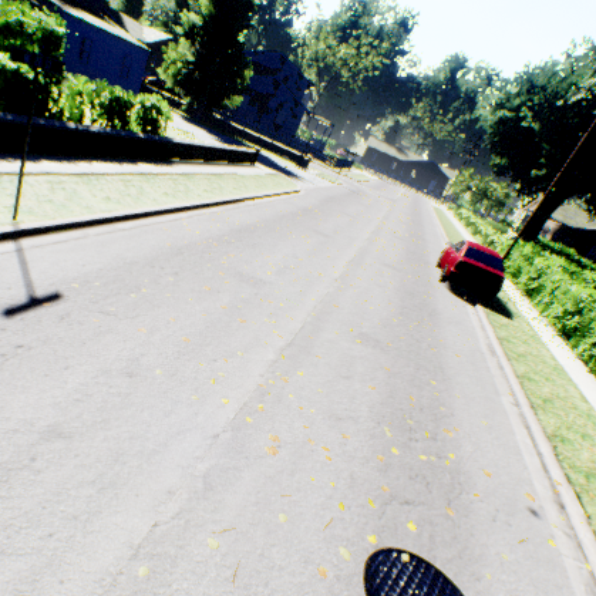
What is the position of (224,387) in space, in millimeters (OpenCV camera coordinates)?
(-928, 1109, 5428)

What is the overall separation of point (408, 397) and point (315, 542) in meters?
4.01

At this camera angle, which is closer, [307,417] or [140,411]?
[140,411]

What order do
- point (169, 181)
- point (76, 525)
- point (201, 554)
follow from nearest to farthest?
point (76, 525) → point (201, 554) → point (169, 181)

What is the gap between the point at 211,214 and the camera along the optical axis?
12982 mm

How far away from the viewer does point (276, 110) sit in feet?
198

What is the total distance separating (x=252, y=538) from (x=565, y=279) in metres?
21.2

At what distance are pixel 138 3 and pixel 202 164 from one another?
3011 inches

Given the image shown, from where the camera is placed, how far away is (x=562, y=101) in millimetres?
40292

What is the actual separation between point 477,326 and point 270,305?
797 centimetres

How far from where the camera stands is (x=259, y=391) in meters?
5.70

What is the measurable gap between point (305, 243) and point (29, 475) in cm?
1185

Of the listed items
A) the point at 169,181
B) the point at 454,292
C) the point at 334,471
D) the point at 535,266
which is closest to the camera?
the point at 334,471

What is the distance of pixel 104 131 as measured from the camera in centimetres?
1301

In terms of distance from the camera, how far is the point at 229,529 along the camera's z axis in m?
3.58

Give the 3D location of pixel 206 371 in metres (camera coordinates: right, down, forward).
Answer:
(-1.17, 0.94, 5.57)

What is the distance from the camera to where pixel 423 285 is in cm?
1625

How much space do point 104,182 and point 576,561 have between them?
1125cm

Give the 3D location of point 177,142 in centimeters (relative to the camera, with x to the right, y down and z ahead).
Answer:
(-465, -577, 1729)

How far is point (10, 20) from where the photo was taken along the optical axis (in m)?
11.2

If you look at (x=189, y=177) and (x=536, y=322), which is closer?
(x=189, y=177)

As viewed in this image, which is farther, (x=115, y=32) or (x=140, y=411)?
(x=115, y=32)

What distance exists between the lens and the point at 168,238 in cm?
957
